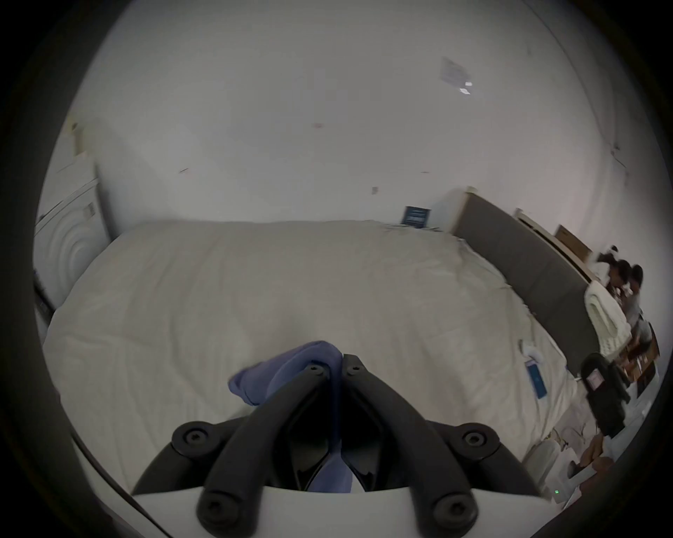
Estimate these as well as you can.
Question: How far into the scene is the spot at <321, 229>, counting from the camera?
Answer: That's 90.3 centimetres.

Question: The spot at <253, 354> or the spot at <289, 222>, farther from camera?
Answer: The spot at <289, 222> is the more distant one.

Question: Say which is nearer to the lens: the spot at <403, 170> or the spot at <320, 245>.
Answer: I'd say the spot at <320, 245>.

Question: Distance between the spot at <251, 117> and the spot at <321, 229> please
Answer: Estimated: 62.5 centimetres.

